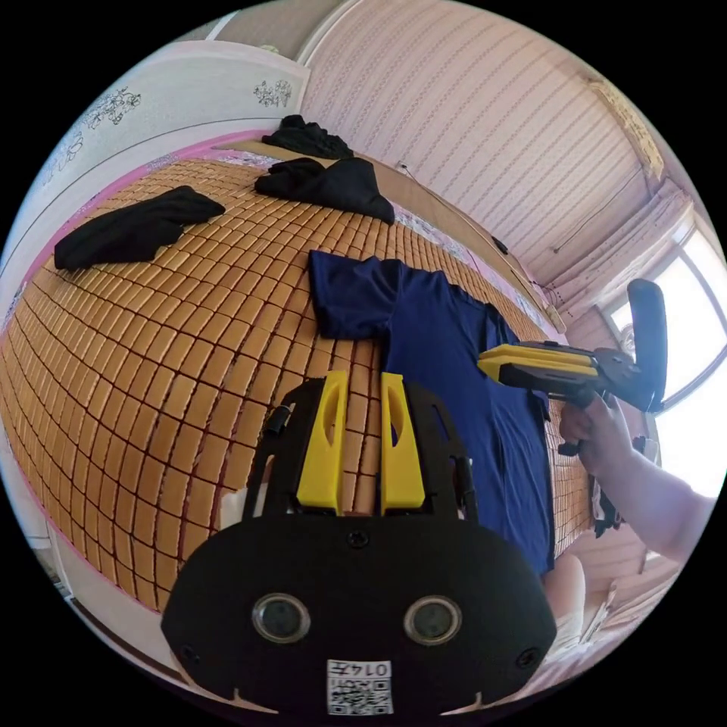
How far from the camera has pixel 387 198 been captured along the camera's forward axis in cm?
76.9

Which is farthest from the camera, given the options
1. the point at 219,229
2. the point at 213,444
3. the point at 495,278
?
the point at 495,278

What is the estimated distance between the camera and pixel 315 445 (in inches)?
3.02

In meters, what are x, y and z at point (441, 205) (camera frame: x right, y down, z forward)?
(0.548, -1.196, 1.206)

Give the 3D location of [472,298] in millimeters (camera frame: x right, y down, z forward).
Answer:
(321, -220, 577)

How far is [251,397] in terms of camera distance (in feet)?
0.717

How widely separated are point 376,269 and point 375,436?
0.318 m

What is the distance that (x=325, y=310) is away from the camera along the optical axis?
30.0 cm

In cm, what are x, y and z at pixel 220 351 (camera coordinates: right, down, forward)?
(-17.6, -2.5, 22.2)

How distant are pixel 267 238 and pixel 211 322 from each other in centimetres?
22.0

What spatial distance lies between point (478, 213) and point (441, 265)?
5.532ft

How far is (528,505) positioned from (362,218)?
86.5cm

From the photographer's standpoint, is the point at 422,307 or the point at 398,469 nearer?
the point at 398,469

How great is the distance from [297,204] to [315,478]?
628mm

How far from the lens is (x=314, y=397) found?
9.8 cm

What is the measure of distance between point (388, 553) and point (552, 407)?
87.3cm

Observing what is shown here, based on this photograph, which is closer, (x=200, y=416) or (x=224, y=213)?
(x=200, y=416)

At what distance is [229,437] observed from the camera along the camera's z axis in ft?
0.630

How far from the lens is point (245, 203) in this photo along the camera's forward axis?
36.3 centimetres

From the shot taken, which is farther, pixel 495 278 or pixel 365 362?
pixel 495 278

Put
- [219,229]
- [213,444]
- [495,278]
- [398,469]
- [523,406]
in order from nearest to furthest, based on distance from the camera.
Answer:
[398,469]
[213,444]
[219,229]
[523,406]
[495,278]

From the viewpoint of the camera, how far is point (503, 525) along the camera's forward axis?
0.922ft

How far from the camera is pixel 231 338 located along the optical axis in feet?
0.771
